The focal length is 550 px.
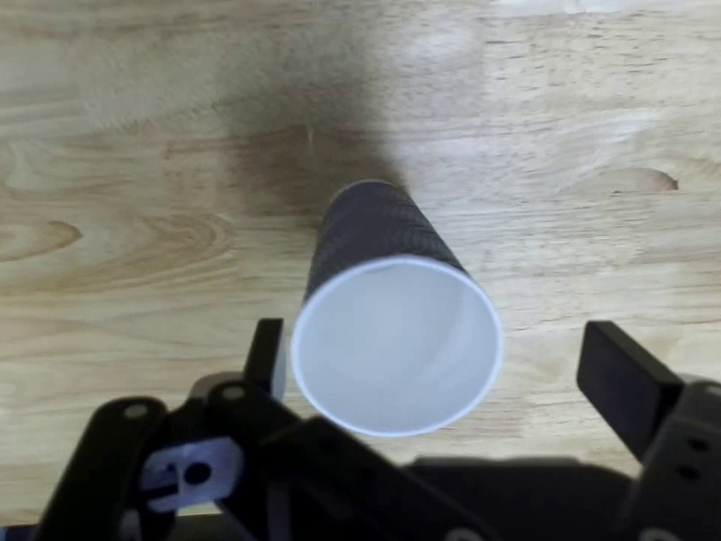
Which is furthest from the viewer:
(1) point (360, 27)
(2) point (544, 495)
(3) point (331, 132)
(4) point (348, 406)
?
(3) point (331, 132)

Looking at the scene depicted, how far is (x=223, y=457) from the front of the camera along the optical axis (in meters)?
0.113

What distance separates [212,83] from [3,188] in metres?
0.144

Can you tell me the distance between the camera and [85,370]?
386mm

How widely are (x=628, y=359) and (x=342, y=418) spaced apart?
13.6 cm

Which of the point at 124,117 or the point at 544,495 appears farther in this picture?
the point at 124,117

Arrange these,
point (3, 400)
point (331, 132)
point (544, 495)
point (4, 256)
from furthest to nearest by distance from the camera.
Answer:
point (3, 400)
point (4, 256)
point (331, 132)
point (544, 495)

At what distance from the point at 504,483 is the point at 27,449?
443 millimetres

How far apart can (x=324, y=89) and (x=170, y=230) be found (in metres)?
0.128

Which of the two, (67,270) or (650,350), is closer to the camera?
(67,270)

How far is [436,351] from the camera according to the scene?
0.904 ft

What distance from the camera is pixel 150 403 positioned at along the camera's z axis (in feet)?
0.355

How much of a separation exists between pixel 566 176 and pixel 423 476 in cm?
28.8

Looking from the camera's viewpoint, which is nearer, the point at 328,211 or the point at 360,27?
the point at 360,27

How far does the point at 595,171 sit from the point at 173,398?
32.7 cm

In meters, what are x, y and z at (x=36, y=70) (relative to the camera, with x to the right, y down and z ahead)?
(-0.176, -0.109, 0.291)

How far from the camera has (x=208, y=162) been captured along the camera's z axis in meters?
0.321

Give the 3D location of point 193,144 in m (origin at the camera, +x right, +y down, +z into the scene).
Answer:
(-0.097, -0.073, 0.316)

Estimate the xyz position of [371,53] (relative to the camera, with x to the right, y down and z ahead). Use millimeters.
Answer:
(6, -118, 300)

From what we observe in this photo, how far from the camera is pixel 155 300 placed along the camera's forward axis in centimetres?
36.3

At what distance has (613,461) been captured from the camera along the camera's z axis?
46.4 cm

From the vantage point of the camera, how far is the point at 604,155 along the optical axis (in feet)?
1.106

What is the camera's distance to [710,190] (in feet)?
1.157
